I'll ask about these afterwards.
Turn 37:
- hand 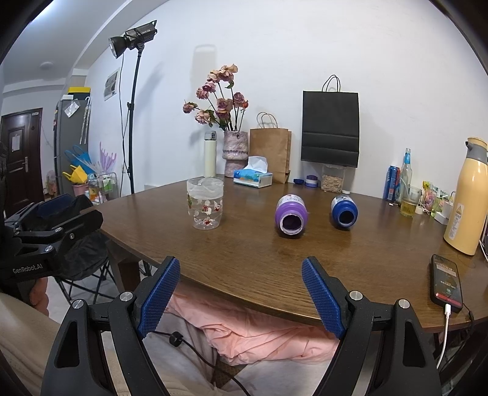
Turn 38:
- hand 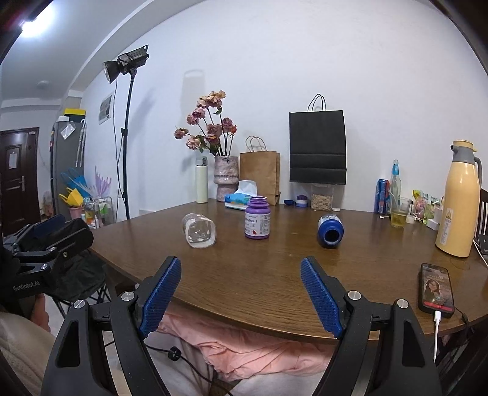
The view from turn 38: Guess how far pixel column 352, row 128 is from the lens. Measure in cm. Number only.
73.8
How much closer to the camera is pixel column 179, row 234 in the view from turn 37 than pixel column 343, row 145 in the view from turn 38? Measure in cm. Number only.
32.8
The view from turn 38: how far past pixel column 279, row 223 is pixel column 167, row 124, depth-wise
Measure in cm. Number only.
58.4
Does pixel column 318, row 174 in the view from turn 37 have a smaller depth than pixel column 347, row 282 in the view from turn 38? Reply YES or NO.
NO
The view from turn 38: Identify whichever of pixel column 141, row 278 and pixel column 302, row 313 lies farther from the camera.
pixel column 141, row 278
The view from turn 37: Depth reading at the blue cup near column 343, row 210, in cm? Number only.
35.5
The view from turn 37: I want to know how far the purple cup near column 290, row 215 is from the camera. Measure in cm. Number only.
33.6
